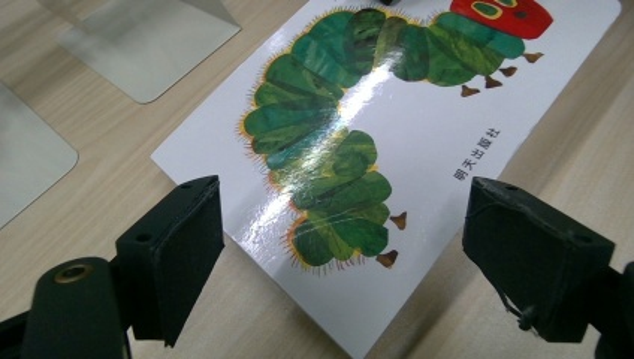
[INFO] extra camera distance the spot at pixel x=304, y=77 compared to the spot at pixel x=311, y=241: 41 mm
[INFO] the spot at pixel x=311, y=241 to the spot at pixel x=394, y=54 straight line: 101 mm
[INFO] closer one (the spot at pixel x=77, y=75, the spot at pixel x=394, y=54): the spot at pixel x=394, y=54
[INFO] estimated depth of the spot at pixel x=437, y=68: 153 mm
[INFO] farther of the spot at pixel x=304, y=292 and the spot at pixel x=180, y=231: the spot at pixel x=304, y=292
